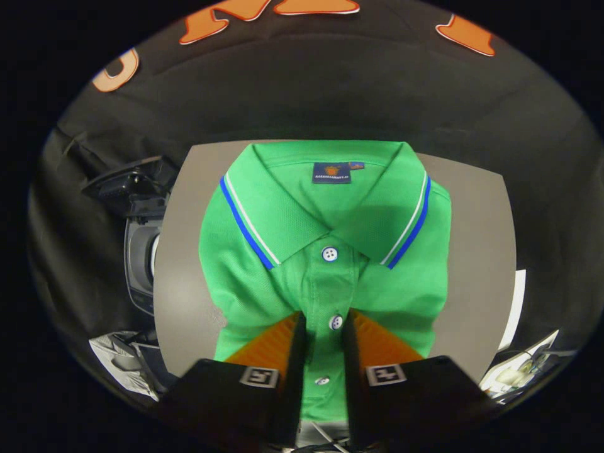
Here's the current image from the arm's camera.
Operator: The grey tabletop at pixel (476, 251) or the surface at (389, 85), farther from camera?
[1] the grey tabletop at pixel (476, 251) [2] the surface at (389, 85)
Robot: 2
Operator: What distance is there between the folded green polo shirt at pixel (325, 251) and the grey tabletop at pixel (476, 251)?
[1] 40.5 in [2] 6.6 in [3] 12.1 in [4] 22.2 in
Robot: 2
Operator: Camera-to-folded green polo shirt at pixel (325, 251) range?
[1] 16.4 in [2] 28.2 in [3] 9.6 in [4] 5.6 in
Robot: 4
